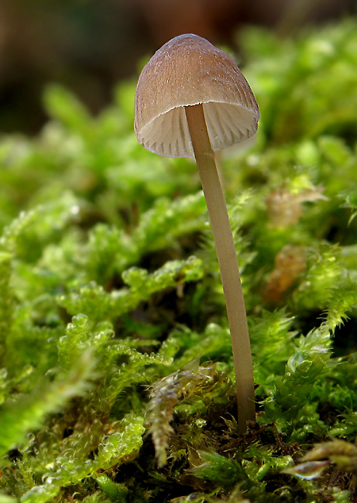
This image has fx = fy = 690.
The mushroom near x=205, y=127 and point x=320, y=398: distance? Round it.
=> 4 centimeters
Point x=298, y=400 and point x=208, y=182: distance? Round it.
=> 3 centimeters
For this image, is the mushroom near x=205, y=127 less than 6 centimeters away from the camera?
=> No
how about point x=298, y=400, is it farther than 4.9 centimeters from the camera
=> Yes
